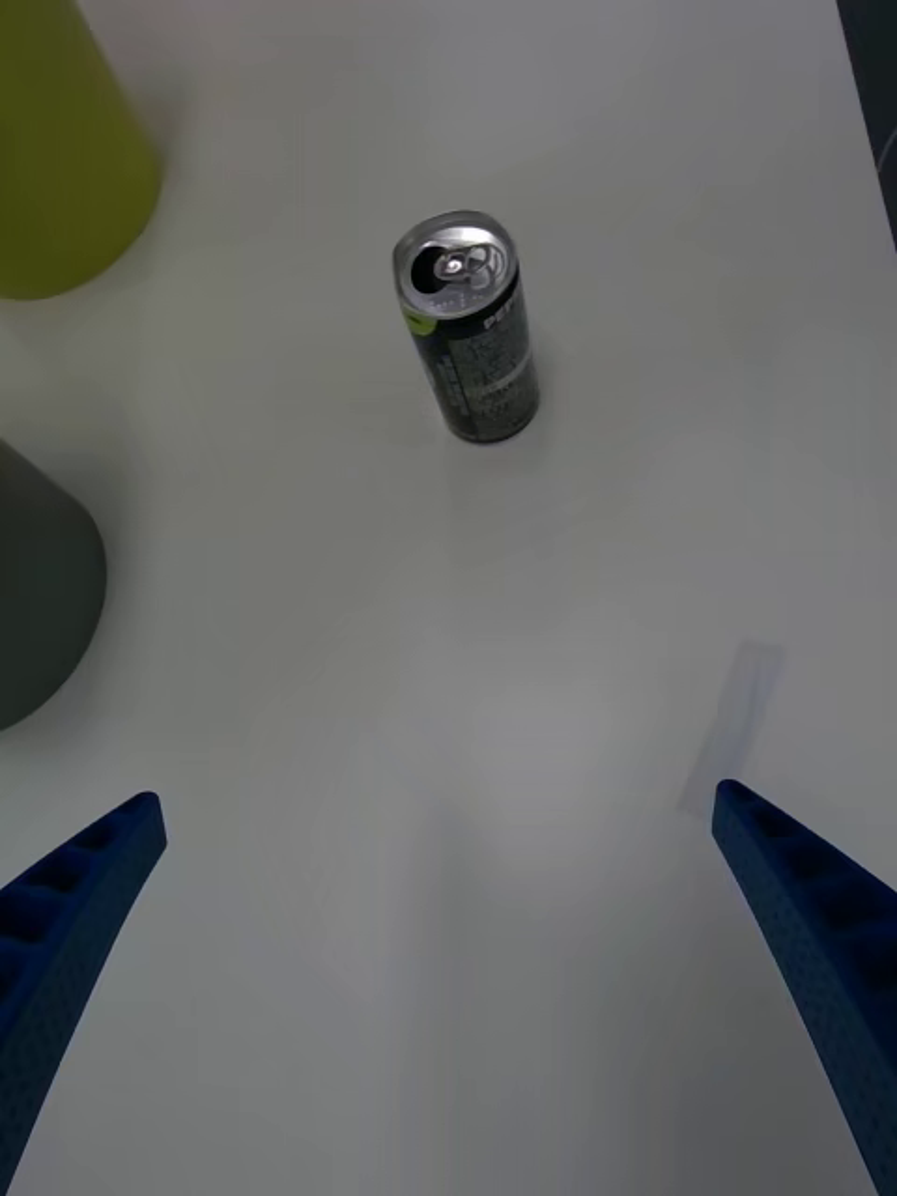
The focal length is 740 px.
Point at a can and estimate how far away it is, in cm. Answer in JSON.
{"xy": [462, 292], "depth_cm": 28.9}
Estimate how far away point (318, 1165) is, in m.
0.302
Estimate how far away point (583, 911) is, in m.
0.308
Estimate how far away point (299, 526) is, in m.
0.392
